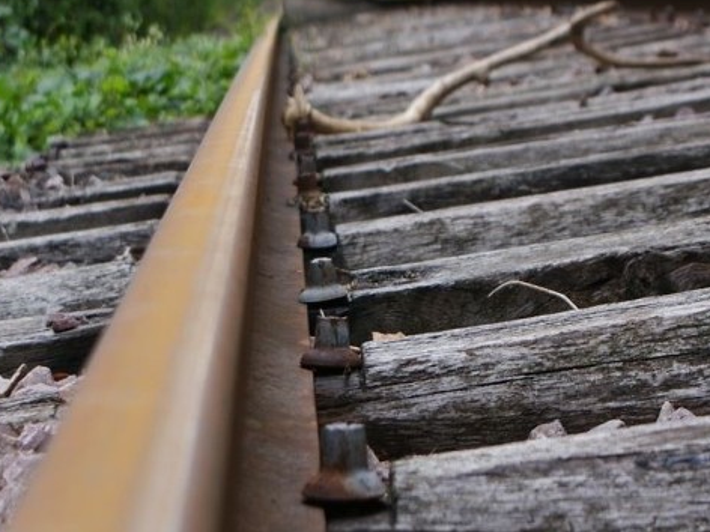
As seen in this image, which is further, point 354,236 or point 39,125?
point 39,125

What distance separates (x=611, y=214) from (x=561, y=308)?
1.62 feet

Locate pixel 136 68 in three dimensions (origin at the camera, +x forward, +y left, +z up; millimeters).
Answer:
(5423, 933, 844)

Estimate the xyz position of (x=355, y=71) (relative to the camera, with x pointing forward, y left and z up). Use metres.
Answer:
(5.76, 0.00, 0.89)

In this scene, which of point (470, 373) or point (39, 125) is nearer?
point (470, 373)

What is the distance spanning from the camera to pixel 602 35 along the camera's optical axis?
6.04 meters

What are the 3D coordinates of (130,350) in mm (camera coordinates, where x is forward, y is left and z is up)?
(1069, 190, -72)

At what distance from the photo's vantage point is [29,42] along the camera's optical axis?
6.72 metres

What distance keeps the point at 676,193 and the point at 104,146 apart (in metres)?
2.24

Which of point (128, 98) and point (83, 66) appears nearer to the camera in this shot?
point (128, 98)

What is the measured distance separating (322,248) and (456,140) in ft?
3.94

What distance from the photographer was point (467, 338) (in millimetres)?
1495

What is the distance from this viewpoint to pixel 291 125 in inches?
139

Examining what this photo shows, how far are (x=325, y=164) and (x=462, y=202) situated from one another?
614 millimetres

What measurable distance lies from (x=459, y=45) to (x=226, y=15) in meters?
8.99

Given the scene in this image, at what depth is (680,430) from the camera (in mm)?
1160

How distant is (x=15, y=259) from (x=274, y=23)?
5969 millimetres

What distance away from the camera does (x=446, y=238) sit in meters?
2.15

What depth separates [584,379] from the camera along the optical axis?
1403 mm

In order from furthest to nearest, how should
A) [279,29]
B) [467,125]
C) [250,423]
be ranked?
1. [279,29]
2. [467,125]
3. [250,423]

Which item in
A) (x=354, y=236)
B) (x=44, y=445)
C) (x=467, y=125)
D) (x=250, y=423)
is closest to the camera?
(x=250, y=423)

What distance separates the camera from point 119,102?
4811mm

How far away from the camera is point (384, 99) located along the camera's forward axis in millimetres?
4556
